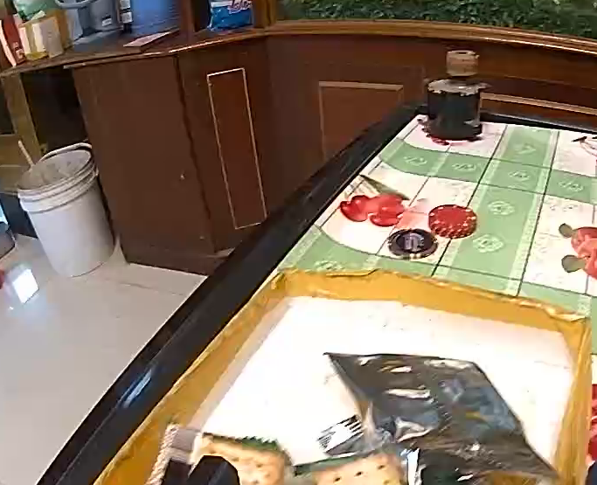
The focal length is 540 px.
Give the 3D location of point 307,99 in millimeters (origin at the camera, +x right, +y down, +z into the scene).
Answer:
(13, -377, 1391)

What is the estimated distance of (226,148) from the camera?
1483 mm

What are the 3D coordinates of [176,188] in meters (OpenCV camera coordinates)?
(-0.360, -0.162, 1.551)

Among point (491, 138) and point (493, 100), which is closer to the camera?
point (491, 138)

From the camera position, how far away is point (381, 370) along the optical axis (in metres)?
0.221

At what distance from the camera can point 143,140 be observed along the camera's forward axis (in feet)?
4.920

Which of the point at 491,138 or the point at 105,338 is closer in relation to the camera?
the point at 491,138

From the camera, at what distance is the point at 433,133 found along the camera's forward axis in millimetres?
564

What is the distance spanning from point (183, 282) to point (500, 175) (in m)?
1.356

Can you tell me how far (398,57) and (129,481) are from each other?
1.183m

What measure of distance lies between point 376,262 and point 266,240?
0.090 m

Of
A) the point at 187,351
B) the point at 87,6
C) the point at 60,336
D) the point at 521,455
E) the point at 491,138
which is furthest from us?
the point at 60,336

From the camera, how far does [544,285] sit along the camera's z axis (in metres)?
0.338

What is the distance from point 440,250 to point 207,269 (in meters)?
1.356

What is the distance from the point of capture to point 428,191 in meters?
0.461

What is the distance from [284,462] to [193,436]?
3.5cm

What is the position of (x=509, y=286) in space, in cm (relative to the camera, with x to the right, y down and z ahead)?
(14.0, 2.8, 34.1)

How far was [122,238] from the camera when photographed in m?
1.784

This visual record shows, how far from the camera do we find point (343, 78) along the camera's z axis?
131.3cm

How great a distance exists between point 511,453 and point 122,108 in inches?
58.95

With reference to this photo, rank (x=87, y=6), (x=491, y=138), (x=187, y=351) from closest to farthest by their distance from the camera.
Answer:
(x=187, y=351), (x=491, y=138), (x=87, y=6)

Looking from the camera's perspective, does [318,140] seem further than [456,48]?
Yes

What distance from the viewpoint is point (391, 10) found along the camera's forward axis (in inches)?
47.69
